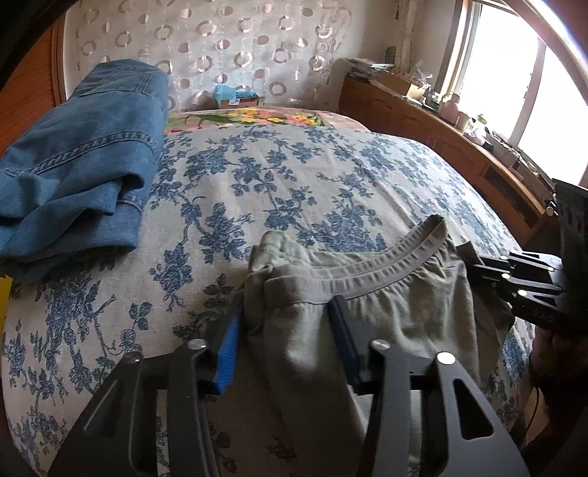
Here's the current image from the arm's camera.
**Question:** the point at 216,248 further from lens than the point at 409,337
Yes or no?
**Answer:** Yes.

**Question:** the grey-green pants seen at 368,294 further from lens than the point at 413,228
Yes or no?
**Answer:** No.

**Question:** the point at 429,185 further from lens than the point at 142,363
Yes or no?
**Answer:** Yes.

**Question:** the point at 174,388 further from lens than the point at 219,197
Yes or no?
**Answer:** No.

